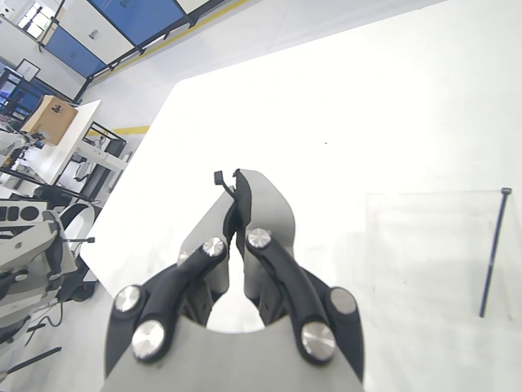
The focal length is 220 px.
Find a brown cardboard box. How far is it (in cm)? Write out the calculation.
Position in the image: (54, 115)
Endpoints: (41, 134), (61, 100)
Size in pixels = √((61 - 41)² + (134 - 100)²) = 39 px
Physical size ≈ 30.9 cm
Depth = focal length × physical size / size in pixels = 220 × 30.9 / 39 = 174.3 cm
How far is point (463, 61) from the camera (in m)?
0.25
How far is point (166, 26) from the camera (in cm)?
296.5
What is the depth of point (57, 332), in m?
1.72
